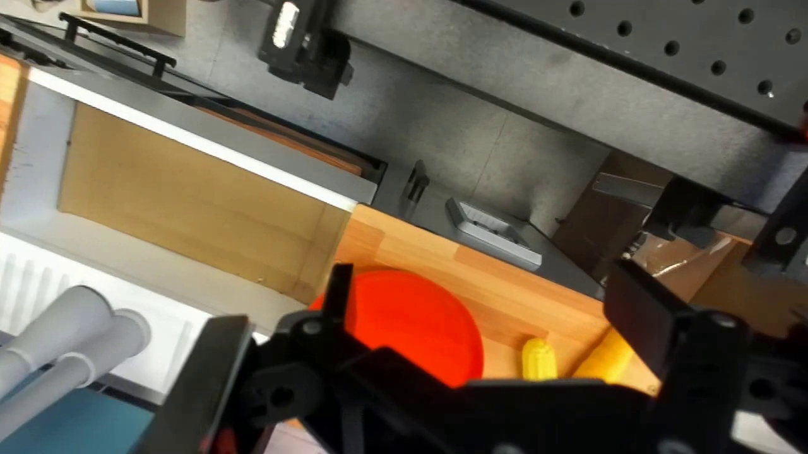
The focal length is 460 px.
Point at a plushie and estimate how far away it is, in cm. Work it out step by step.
Location: (605, 360)
Edges: (591, 352), (621, 377)
Size in the image = √((621 - 591)² + (377 - 352)²) = 39 px
Physical size ≈ 3.6 cm
Depth = focal length × physical size / size in the image = 460 × 3.6 / 39 = 42.5 cm
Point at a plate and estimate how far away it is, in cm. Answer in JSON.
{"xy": [413, 321], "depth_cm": 46.2}
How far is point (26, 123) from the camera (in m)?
0.470
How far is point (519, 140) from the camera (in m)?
1.015
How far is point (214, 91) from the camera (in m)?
1.027
